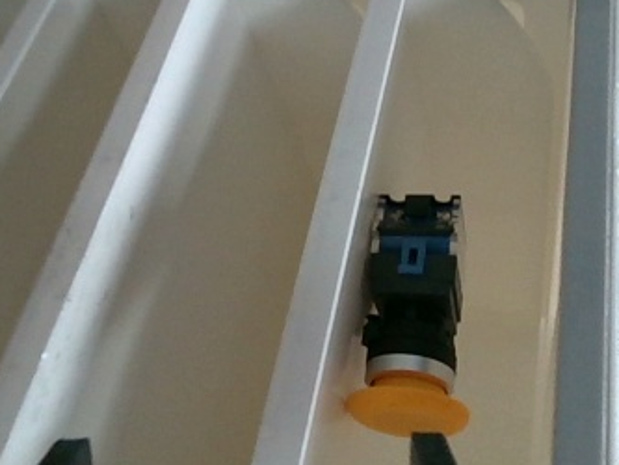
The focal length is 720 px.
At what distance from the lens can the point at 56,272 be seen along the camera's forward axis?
0.19m

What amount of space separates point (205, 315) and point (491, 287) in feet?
0.34

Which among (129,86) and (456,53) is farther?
(456,53)

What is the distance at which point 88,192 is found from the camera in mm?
202

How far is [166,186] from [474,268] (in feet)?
0.38

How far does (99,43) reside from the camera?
0.931 ft

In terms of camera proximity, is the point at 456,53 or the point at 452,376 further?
the point at 456,53

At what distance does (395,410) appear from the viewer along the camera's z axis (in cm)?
21.0

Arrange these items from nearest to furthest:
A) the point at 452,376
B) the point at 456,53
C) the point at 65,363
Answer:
1. the point at 65,363
2. the point at 452,376
3. the point at 456,53

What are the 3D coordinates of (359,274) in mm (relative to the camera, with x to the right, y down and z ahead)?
(14, 12, 208)

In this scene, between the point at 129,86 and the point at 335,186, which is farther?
the point at 129,86

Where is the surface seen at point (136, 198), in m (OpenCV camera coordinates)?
(-0.051, -0.010, 0.213)

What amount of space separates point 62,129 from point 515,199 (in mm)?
170

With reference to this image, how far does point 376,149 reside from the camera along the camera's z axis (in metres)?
0.21

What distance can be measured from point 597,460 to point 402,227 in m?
0.10

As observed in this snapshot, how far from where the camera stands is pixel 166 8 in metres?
0.23

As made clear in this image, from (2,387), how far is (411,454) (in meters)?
0.10

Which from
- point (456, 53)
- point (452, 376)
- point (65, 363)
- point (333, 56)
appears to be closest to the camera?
point (65, 363)

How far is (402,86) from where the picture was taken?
24.9 centimetres

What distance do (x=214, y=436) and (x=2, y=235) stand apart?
0.328ft

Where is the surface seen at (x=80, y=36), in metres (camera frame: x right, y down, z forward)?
(-0.090, -0.077, 0.278)

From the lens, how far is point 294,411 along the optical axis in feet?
0.56

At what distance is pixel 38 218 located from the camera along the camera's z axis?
25.6 cm
